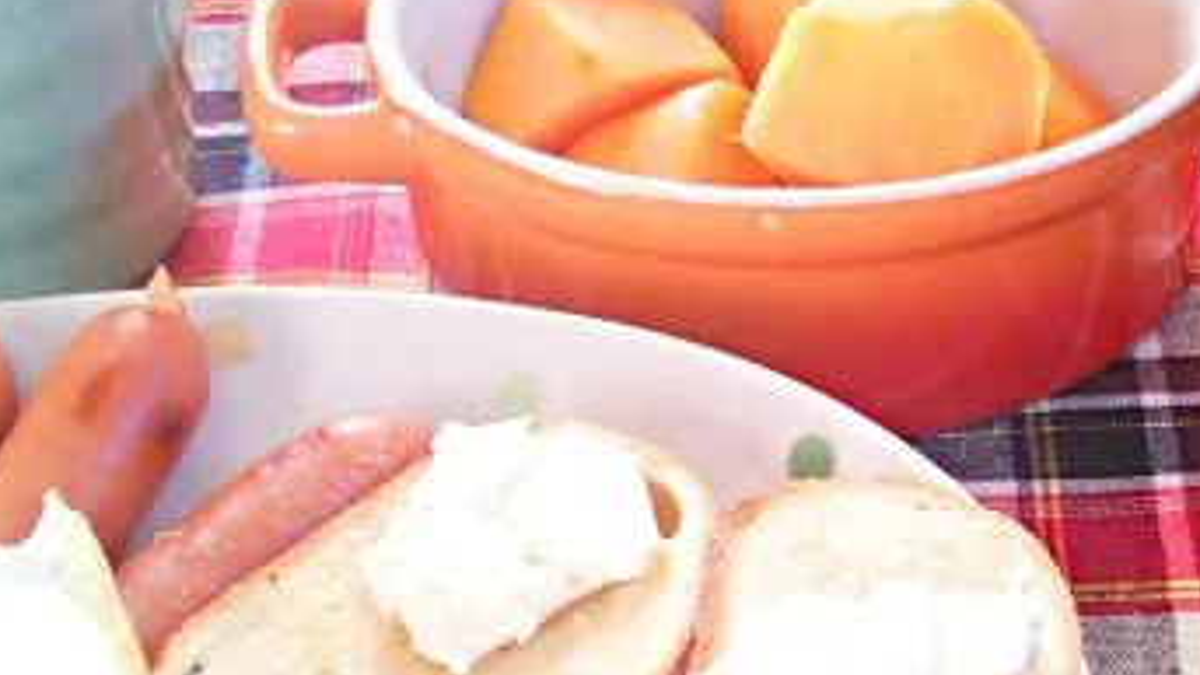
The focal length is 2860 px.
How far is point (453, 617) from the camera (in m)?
0.315
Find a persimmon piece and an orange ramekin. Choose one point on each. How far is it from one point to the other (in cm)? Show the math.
Persimmon piece: pixel (897, 82), depth ~ 34.4 cm
Orange ramekin: pixel (872, 250), depth ~ 33.8 cm
Difference across the image ~ 2.1 cm
Depth difference = 34.4 - 33.8 = 0.6 cm
Straight-line distance = sqrt(difference across the image**2 + depth difference**2) = sqrt(2.1**2 + 0.6**2) = 2.2 cm
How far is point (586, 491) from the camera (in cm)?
32.2
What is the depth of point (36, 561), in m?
0.323
